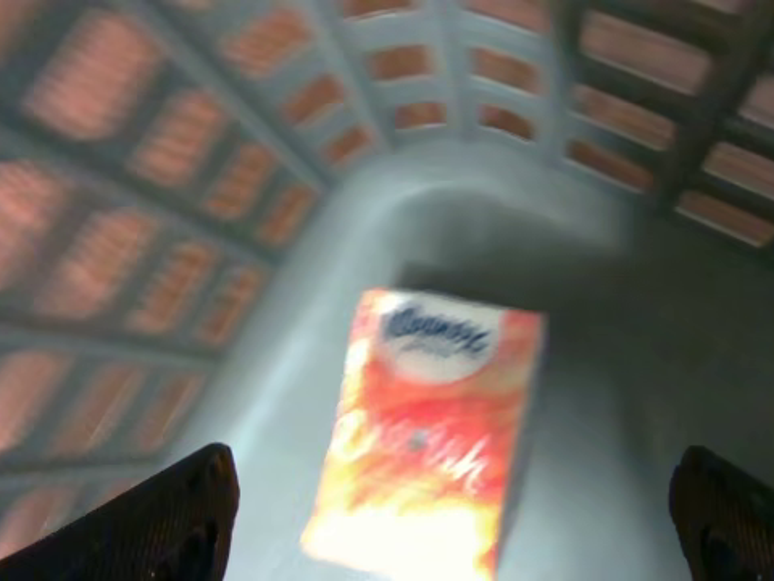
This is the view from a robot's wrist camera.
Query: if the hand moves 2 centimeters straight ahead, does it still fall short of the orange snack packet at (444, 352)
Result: yes
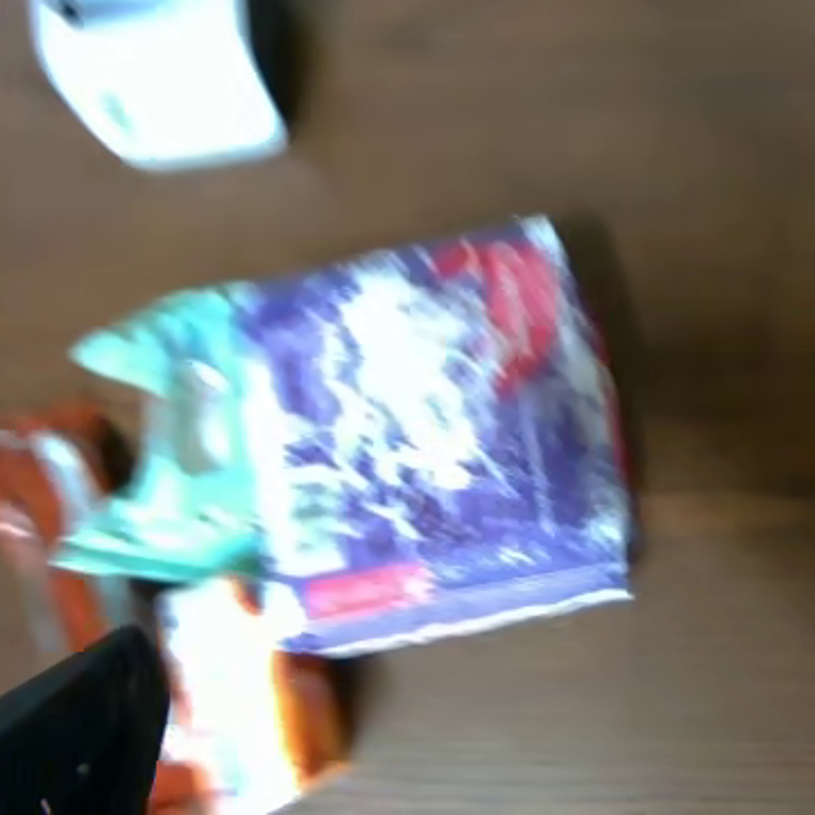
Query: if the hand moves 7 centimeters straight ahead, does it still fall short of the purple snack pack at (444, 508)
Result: yes
